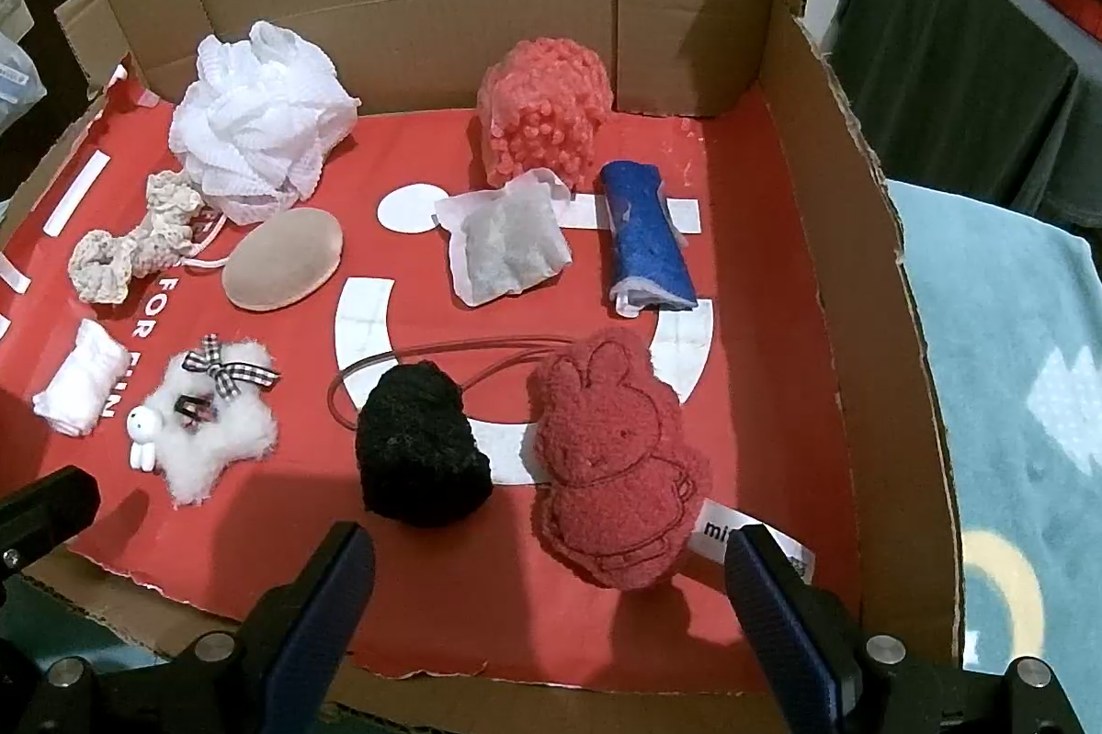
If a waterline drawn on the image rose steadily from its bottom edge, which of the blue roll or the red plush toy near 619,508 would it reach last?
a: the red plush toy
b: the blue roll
b
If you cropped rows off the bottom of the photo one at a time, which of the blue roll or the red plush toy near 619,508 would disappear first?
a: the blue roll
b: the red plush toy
b
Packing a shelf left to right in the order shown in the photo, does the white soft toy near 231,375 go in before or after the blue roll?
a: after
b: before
b
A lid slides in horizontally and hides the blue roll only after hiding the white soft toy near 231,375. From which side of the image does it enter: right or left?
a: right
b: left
b
